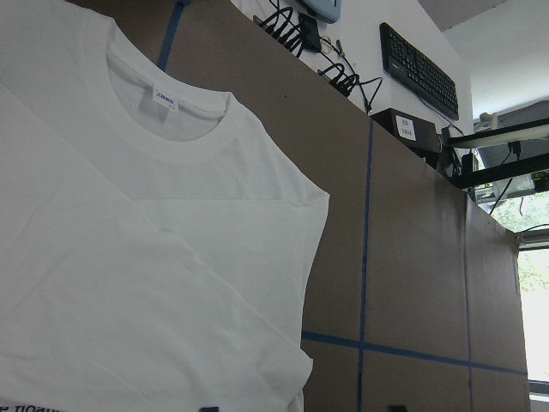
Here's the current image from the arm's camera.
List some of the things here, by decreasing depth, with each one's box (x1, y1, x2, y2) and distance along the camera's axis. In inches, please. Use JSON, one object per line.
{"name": "black keyboard", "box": [380, 22, 459, 120], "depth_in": 42.8}
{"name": "black box", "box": [371, 108, 442, 155], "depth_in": 38.1}
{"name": "black power adapter", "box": [299, 13, 321, 53], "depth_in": 31.9}
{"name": "black cable bundle", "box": [317, 63, 359, 97], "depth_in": 31.5}
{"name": "white t-shirt", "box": [0, 0, 328, 344], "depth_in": 17.8}
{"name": "white t-shirt", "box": [0, 85, 311, 412], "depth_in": 13.7}

